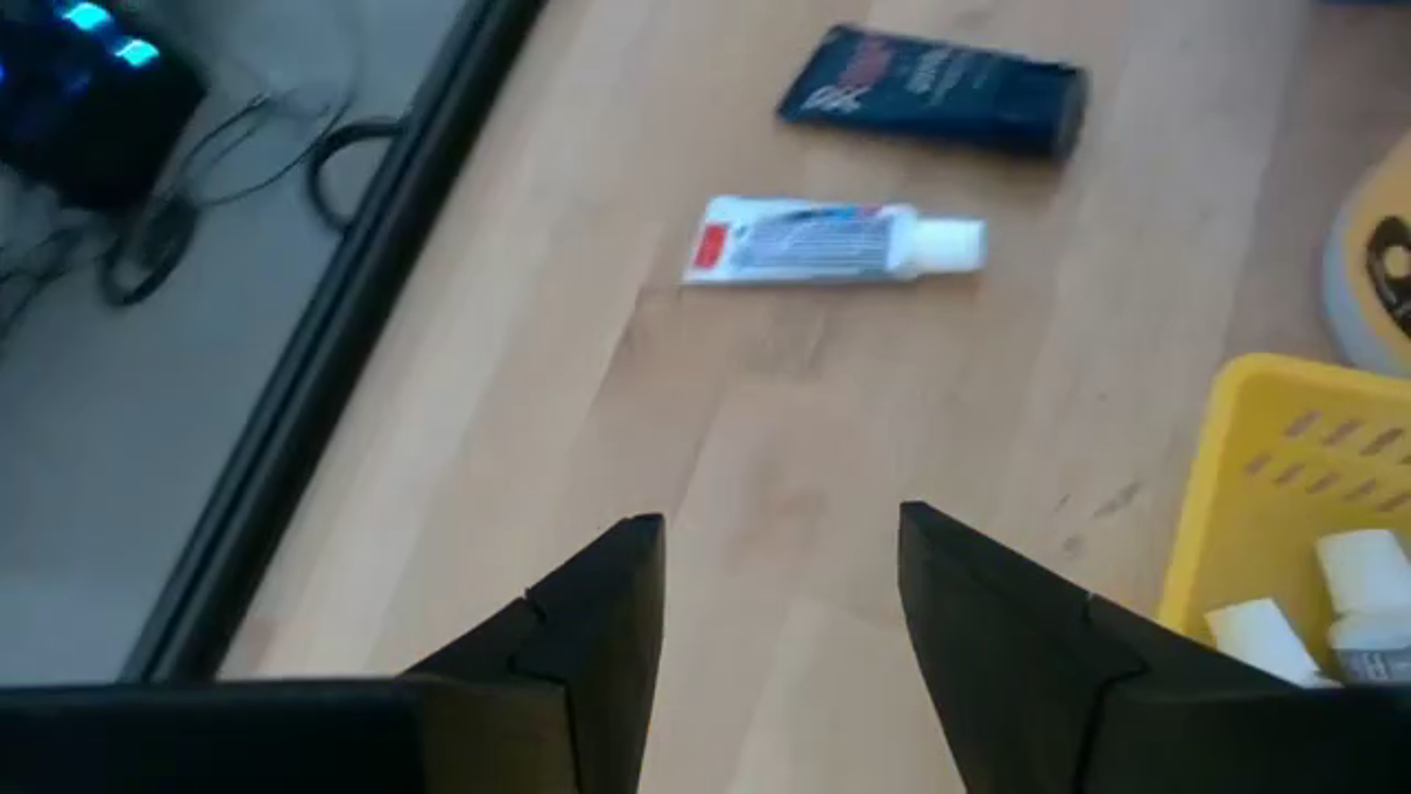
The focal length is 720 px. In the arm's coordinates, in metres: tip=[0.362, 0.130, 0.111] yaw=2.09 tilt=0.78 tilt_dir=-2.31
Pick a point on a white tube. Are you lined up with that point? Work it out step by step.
White tube: pixel (827, 243)
Going straight down, the gripper lands at: (859, 609)
Error right in the image ~ 0.001 m
Error up in the image ~ 0.115 m
Image right, in the arm's axes = (cos(yaw), sin(yaw)) = (cos(2.09), sin(2.09)) = (-0.496, 0.868)
Image up, in the arm's axes = (-sin(yaw), cos(yaw)) = (-0.868, -0.496)
Move = error right * image right + error up * image up = 0.001 * (-0.496, 0.868) + 0.115 * (-0.868, -0.496) = (-0.100, -0.056) m
Goal = tip + move = (0.362, 0.130) + (-0.100, -0.056) = (0.262, 0.074) m
Distance to move = sqrt((-0.100)**2 + (-0.056)**2) = 0.115 m
Lined up (within 0.02 m)? 0.115 >= 0.02, so no
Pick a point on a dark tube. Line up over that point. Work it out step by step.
Dark tube: pixel (933, 98)
Going straight down, the gripper lands at: (859, 609)
Error right in the image ~ 0.041 m
Error up in the image ~ 0.160 m
Image right, in the arm's axes = (cos(yaw), sin(yaw)) = (cos(2.09), sin(2.09)) = (-0.496, 0.868)
Image up, in the arm's axes = (-sin(yaw), cos(yaw)) = (-0.868, -0.496)
Move = error right * image right + error up * image up = 0.041 * (-0.496, 0.868) + 0.160 * (-0.868, -0.496) = (-0.159, -0.044) m
Goal = tip + move = (0.362, 0.130) + (-0.159, -0.044) = (0.203, 0.086) m
Distance to move = sqrt((-0.159)**2 + (-0.044)**2) = 0.165 m
Already lined up (within 0.02 m)? 0.165 >= 0.02, so no
